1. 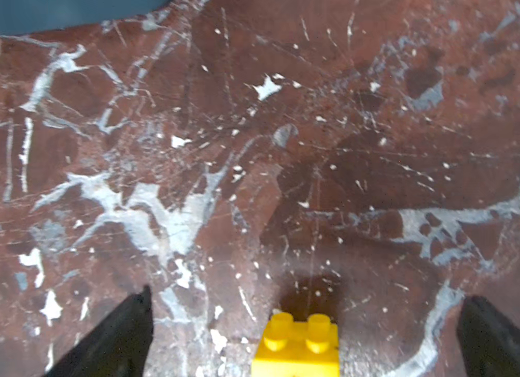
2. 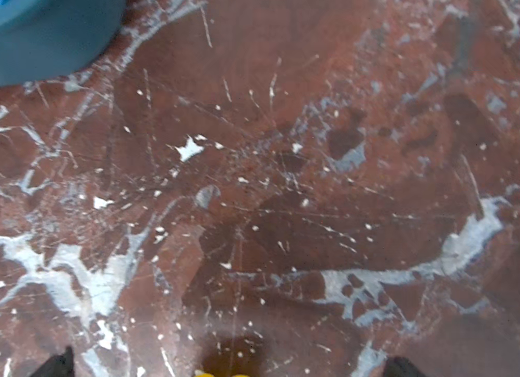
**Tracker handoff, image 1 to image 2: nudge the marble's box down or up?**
Down

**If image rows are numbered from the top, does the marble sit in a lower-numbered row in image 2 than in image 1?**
No

